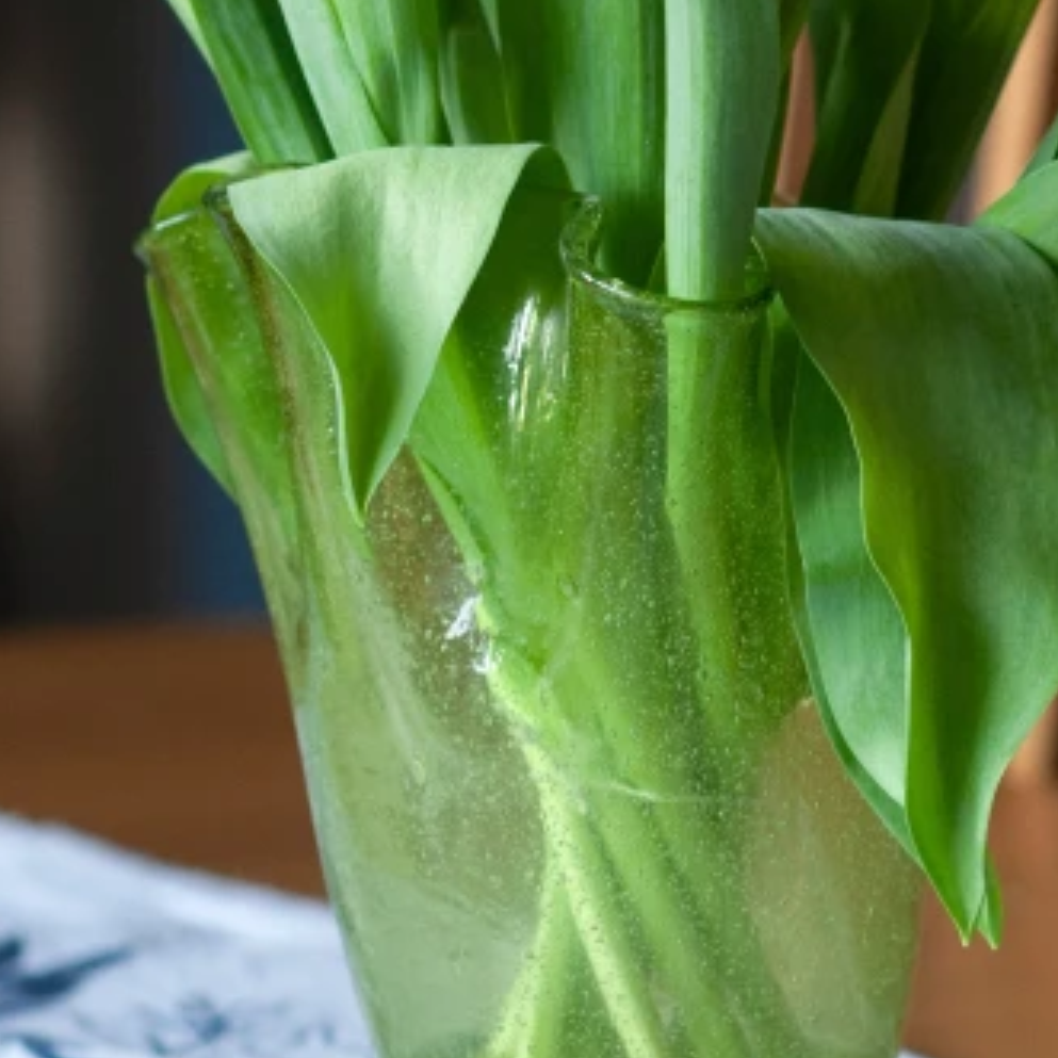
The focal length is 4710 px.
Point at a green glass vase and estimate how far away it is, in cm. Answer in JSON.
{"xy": [567, 743], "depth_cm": 98.8}
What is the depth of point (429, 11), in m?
1.009
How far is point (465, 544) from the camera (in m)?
0.996
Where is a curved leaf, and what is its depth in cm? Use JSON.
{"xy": [938, 509], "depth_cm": 93.3}
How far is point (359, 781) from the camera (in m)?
1.018
